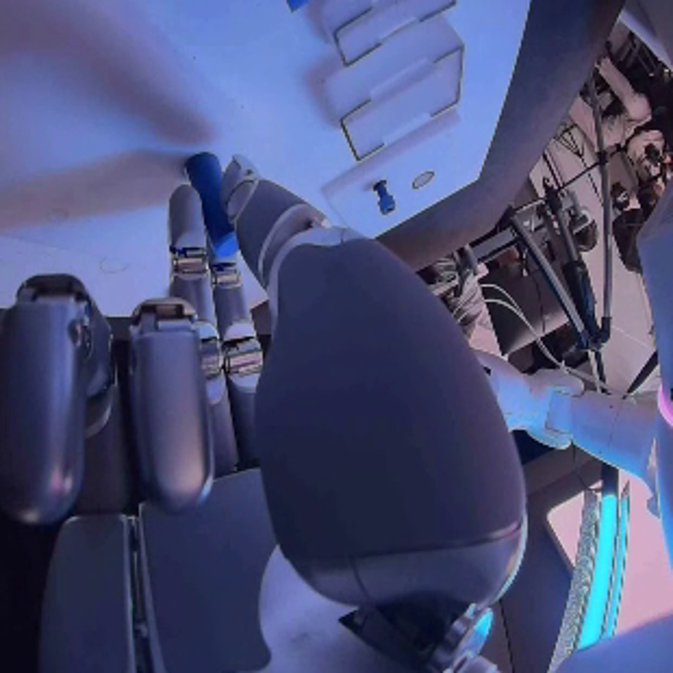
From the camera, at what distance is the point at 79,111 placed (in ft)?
0.224

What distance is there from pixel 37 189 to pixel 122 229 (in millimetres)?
59

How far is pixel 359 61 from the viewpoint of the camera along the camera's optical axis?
3.97 inches

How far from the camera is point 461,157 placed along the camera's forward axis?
249mm

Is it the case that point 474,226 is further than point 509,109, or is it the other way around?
point 474,226

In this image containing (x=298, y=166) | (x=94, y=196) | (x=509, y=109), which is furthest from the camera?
(x=509, y=109)

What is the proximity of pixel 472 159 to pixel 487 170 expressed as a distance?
69mm

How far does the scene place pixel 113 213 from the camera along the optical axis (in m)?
0.125

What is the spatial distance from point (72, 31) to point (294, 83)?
0.095 meters

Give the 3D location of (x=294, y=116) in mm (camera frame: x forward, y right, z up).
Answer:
(131, -19, 90)

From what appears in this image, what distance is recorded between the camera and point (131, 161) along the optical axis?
10.4cm

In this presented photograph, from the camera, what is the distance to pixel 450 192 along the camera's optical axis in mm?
320

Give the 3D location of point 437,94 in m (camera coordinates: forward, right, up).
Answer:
(0.128, 0.057, 0.098)

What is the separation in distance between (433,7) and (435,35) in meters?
0.012

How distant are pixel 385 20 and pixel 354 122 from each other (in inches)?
1.70

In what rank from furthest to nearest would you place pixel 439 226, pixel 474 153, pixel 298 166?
pixel 439 226
pixel 474 153
pixel 298 166

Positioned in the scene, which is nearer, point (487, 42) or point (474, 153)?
point (487, 42)

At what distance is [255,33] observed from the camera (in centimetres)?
8.2

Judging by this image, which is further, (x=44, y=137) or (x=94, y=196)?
(x=94, y=196)

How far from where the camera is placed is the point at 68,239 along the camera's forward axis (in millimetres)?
120

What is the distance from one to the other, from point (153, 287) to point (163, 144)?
0.472ft

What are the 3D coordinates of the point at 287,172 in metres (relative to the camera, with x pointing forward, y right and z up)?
(0.171, -0.029, 0.083)

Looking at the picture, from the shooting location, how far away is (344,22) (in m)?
0.083
